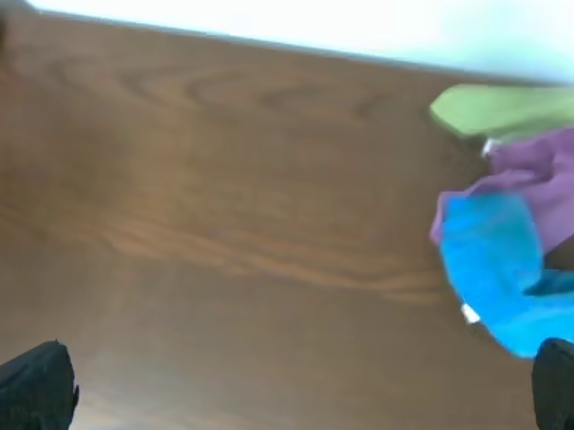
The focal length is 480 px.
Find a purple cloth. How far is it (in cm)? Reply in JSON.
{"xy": [565, 167], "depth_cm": 56.7}
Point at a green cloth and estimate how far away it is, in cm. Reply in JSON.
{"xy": [507, 114], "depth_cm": 62.6}
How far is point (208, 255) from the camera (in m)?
0.573
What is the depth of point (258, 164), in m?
0.622
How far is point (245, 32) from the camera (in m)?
0.713
